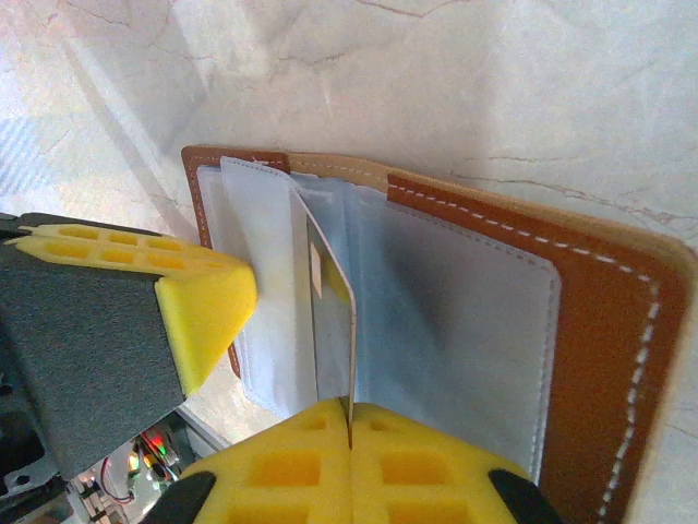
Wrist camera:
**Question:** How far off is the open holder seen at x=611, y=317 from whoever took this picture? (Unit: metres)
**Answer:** approx. 0.07 metres

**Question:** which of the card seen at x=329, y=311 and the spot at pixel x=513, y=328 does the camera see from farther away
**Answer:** the card seen at x=329, y=311

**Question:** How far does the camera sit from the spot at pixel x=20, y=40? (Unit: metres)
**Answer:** approx. 0.24 metres

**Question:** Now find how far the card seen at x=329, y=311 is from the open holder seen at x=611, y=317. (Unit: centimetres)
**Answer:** approx. 6 centimetres

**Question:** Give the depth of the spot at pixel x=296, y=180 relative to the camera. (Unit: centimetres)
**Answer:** approx. 12 centimetres

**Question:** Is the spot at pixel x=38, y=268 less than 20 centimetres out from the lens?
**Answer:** yes

